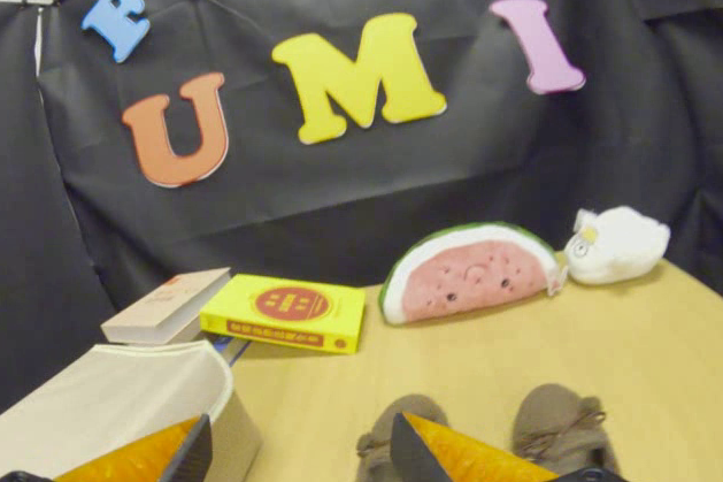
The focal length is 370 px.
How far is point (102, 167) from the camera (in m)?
0.987
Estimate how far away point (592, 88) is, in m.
0.607
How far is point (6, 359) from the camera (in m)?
0.739
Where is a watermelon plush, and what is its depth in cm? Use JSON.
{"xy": [482, 266], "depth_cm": 51.8}
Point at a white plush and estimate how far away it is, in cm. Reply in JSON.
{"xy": [620, 243], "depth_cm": 42.8}
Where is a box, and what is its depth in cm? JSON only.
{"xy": [155, 320], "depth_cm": 56.7}
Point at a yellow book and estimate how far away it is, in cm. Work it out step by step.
Position in the image: (304, 314)
Edges: (208, 302), (361, 322)
Span in the image = sqrt((361 - 208)**2 + (322 - 302)**2) = 154 px
Real span ~ 25.3 cm
Depth = focal length * real span / span in the image = 370 * 25.3 / 154 = 60.8 cm
